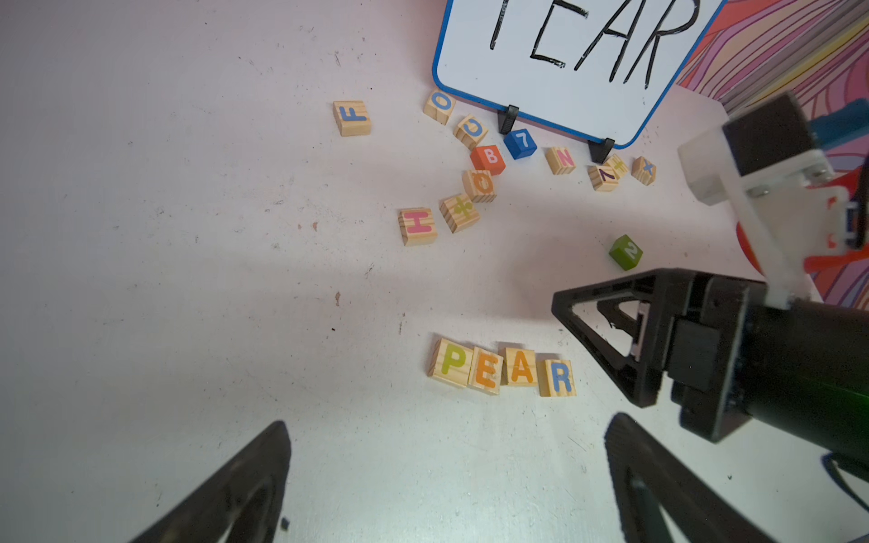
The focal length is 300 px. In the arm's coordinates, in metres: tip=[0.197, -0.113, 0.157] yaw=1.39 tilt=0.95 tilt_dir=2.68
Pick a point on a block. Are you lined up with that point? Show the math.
Block: pixel (417, 227)
Spot straight below the gripper: (361, 426)
Error right in the picture ≈ 0.033 m
Error up in the picture ≈ 0.152 m
Picture right, in the arm's axes = (cos(yaw), sin(yaw)) = (cos(1.39), sin(1.39)) = (0.180, 0.984)
Picture up, in the arm's axes = (-sin(yaw), cos(yaw)) = (-0.984, 0.180)
Move = error right × picture right + error up × picture up = 0.033 × (0.180, 0.984) + 0.152 × (-0.984, 0.180) = (-0.144, 0.060) m
Target = tip + move = (0.197, -0.113) + (-0.144, 0.060) = (0.053, -0.053) m
Distance to move = √((-0.144)² + 0.060²) = 0.156 m
Lined up (within 0.02 m)? 0.156 ≥ 0.02, so no
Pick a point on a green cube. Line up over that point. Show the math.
Green cube: pixel (626, 253)
Spot straight below the gripper: (361, 426)
Error right in the picture ≈ 0.289 m
Error up in the picture ≈ 0.170 m
Picture right, in the arm's axes = (cos(yaw), sin(yaw)) = (cos(1.39), sin(1.39)) = (0.180, 0.984)
Picture up, in the arm's axes = (-sin(yaw), cos(yaw)) = (-0.984, 0.180)
Move = error right × picture right + error up × picture up = 0.289 × (0.180, 0.984) + 0.170 × (-0.984, 0.180) = (-0.115, 0.315) m
Target = tip + move = (0.197, -0.113) + (-0.115, 0.315) = (0.082, 0.202) m
Distance to move = √((-0.115)² + 0.315²) = 0.335 m
Lined up already (within 0.02 m)? 0.335 ≥ 0.02, so no
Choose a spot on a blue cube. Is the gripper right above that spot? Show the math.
Blue cube: pixel (520, 144)
Spot straight below the gripper: (361, 426)
Error right in the picture ≈ 0.158 m
Error up in the picture ≈ 0.284 m
Picture right, in the arm's axes = (cos(yaw), sin(yaw)) = (cos(1.39), sin(1.39)) = (0.180, 0.984)
Picture up, in the arm's axes = (-sin(yaw), cos(yaw)) = (-0.984, 0.180)
Move = error right × picture right + error up × picture up = 0.158 × (0.180, 0.984) + 0.284 × (-0.984, 0.180) = (-0.251, 0.207) m
Target = tip + move = (0.197, -0.113) + (-0.251, 0.207) = (-0.054, 0.094) m
Distance to move = √((-0.251)² + 0.207²) = 0.325 m
Lined up (within 0.02 m)? 0.325 ≥ 0.02, so no
